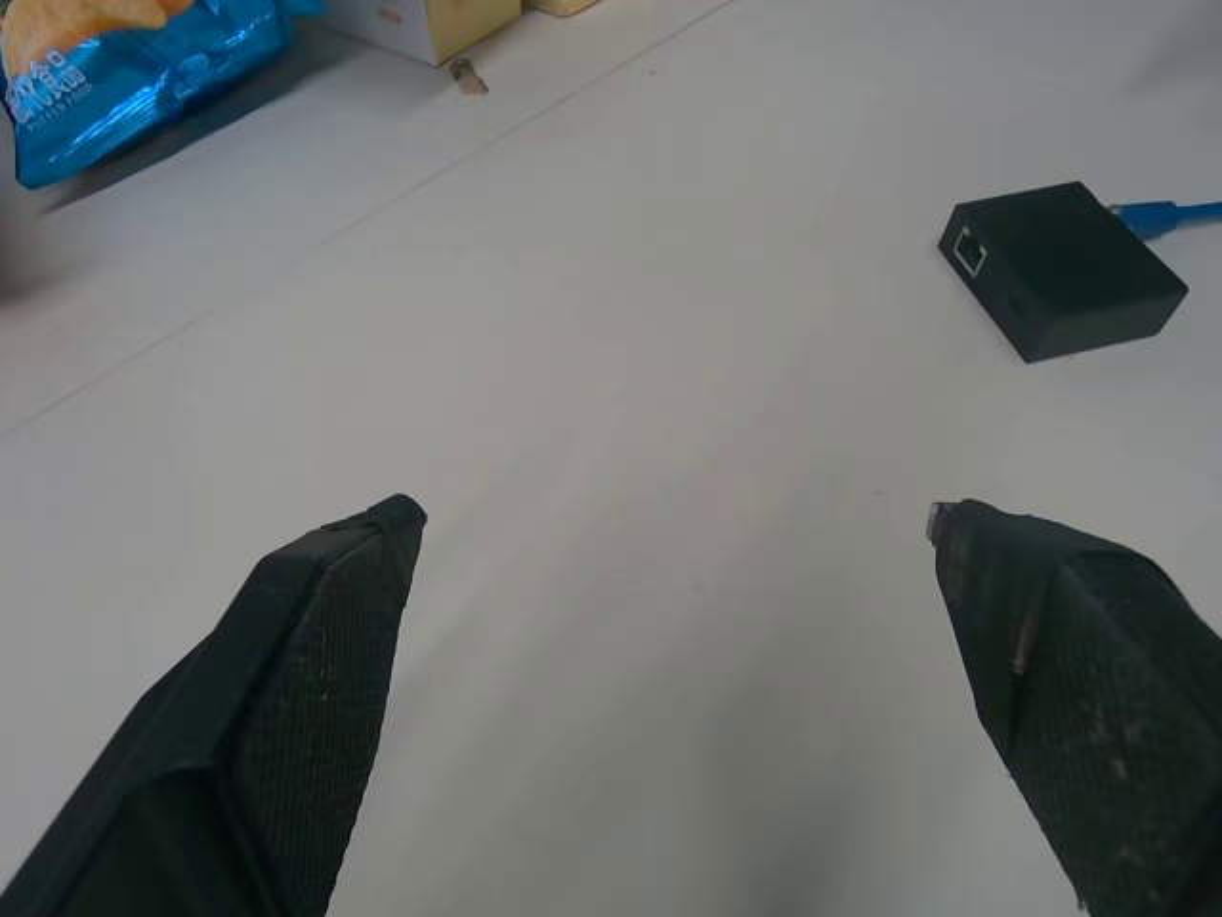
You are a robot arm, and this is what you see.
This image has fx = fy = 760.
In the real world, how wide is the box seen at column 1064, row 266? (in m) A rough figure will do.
approximately 0.06 metres

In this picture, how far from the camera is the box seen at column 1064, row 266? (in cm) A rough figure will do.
approximately 22 centimetres

